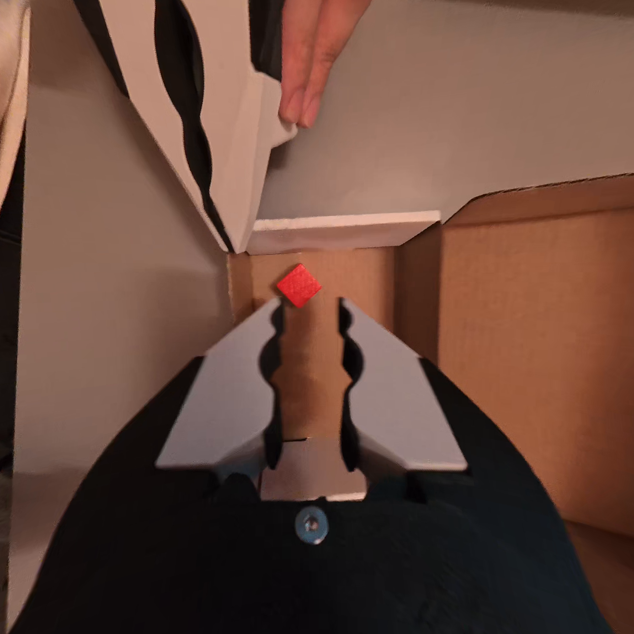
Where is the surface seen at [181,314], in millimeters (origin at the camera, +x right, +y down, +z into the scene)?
(-93, -1, 194)

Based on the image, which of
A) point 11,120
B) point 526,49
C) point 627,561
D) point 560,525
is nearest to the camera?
point 560,525

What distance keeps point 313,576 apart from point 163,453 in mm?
41

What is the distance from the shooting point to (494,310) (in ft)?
0.45

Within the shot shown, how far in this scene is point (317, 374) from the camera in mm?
208

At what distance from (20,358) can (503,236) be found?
0.29m

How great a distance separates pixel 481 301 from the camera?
0.451ft

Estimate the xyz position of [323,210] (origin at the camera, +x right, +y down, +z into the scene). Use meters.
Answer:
(0.004, -0.070, 0.191)

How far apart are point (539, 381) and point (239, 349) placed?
137 mm

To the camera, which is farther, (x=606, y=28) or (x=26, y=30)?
(x=26, y=30)

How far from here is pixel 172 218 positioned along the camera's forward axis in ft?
0.60

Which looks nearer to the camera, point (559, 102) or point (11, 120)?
point (559, 102)

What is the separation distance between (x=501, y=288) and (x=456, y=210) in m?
0.09

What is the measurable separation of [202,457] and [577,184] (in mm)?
134

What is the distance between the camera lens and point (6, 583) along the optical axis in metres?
1.06

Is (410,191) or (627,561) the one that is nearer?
(627,561)

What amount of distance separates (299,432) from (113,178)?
210 mm

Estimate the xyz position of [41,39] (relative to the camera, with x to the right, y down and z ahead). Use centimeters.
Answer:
(-15.5, -15.6, 16.3)

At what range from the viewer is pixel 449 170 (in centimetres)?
19.3

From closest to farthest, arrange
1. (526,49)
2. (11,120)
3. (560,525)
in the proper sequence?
(560,525) → (526,49) → (11,120)

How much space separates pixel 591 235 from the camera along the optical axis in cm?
11.2

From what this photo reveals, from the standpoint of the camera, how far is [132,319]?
192 millimetres

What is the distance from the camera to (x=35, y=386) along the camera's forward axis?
193 millimetres
